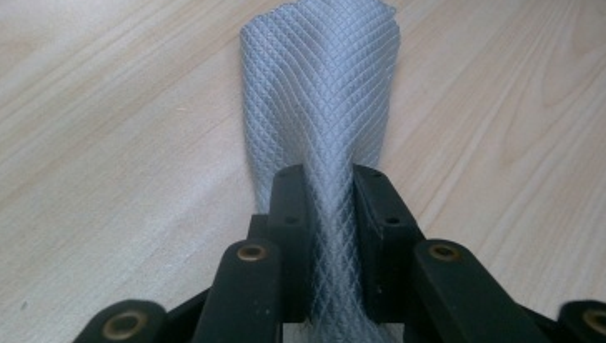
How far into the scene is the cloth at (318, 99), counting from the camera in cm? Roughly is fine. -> 10
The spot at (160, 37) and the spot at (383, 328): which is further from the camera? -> spot at (160, 37)
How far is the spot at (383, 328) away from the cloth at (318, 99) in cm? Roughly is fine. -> 6
